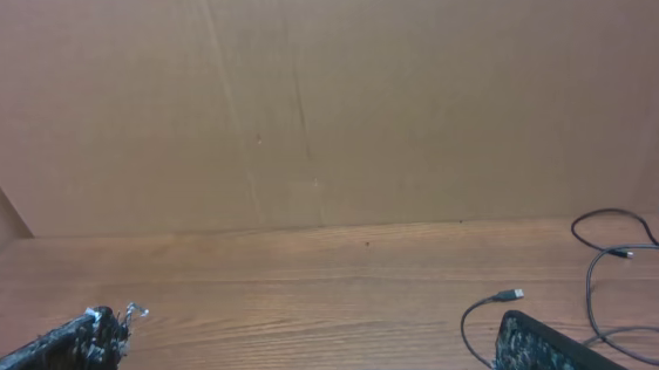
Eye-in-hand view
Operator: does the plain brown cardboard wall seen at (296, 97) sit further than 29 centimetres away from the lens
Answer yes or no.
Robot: yes
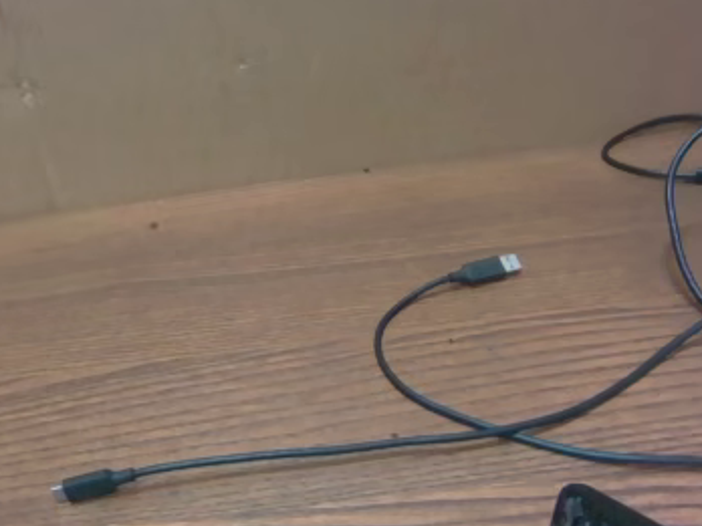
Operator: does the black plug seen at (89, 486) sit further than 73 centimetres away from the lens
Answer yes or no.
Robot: no
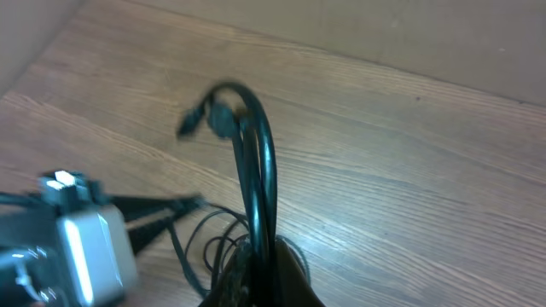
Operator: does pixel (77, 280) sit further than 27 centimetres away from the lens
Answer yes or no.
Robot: no
